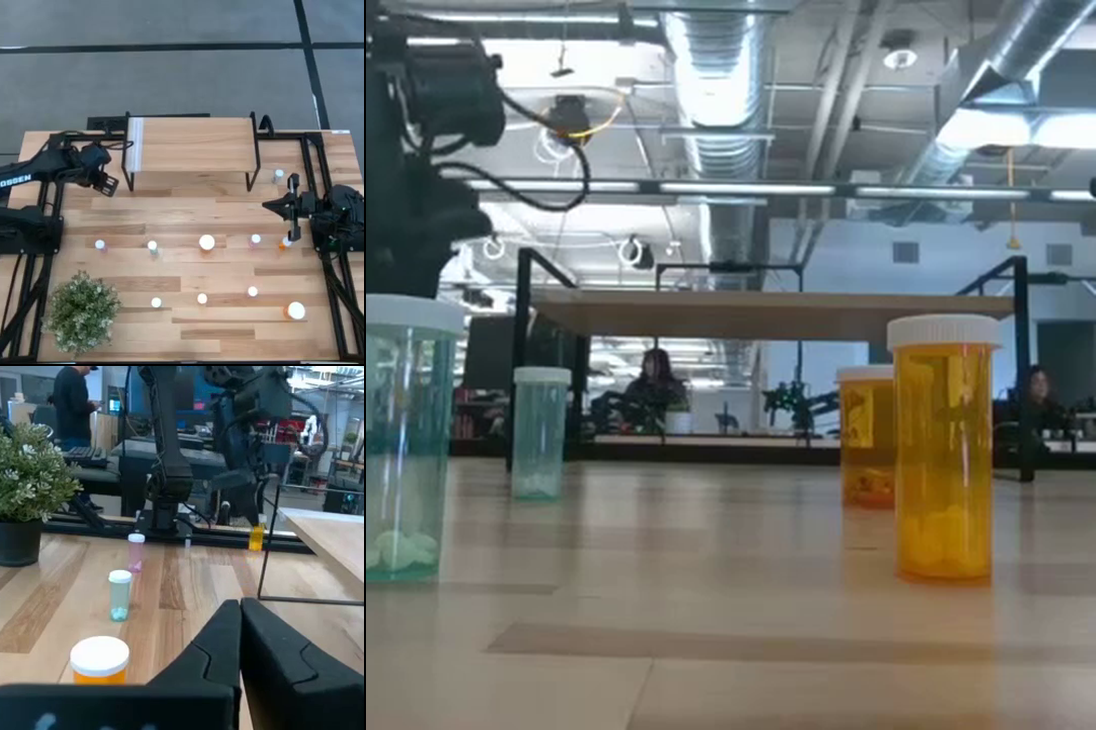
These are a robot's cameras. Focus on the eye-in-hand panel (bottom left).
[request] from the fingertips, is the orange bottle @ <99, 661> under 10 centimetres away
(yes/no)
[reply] No
